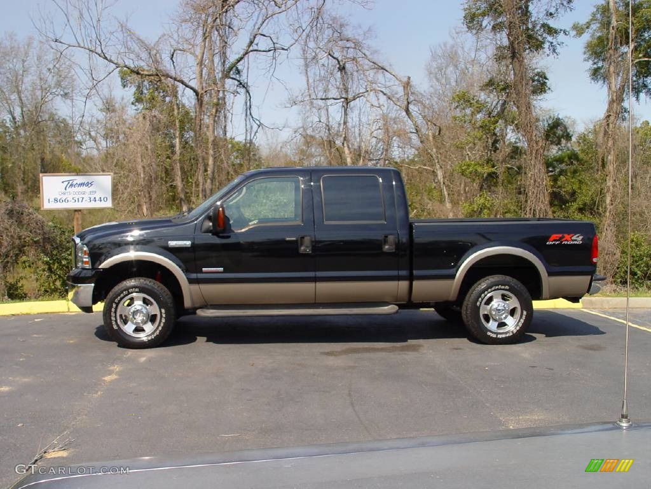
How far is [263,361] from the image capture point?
662cm

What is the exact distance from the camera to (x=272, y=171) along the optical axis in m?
7.28

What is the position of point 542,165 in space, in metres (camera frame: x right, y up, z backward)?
(6.10, 2.22, -17.14)

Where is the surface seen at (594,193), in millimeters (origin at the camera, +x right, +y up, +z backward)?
(8919, 1695, -20203)

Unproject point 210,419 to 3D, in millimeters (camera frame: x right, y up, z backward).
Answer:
(-919, -1403, -4887)

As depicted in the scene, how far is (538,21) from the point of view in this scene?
18.3 m

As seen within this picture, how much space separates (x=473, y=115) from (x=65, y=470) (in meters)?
17.3

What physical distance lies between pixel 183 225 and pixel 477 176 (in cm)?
1402

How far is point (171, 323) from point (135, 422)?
7.51ft

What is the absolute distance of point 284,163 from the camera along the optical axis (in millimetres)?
19094

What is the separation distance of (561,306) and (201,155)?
9.28 metres

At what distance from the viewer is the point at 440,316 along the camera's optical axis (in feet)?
30.2

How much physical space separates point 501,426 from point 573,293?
322 cm

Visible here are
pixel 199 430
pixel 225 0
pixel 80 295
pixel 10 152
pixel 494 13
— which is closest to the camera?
pixel 199 430

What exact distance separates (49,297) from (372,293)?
7.05 m

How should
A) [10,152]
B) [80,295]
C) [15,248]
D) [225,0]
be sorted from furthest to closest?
[10,152] → [225,0] → [15,248] → [80,295]

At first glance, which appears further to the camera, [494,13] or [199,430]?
[494,13]

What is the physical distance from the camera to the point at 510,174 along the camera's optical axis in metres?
19.6

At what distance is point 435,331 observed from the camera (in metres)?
8.16

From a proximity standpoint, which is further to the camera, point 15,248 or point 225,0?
point 225,0

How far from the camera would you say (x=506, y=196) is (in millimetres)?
19078

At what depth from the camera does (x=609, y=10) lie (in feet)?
62.1

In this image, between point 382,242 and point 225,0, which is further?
point 225,0
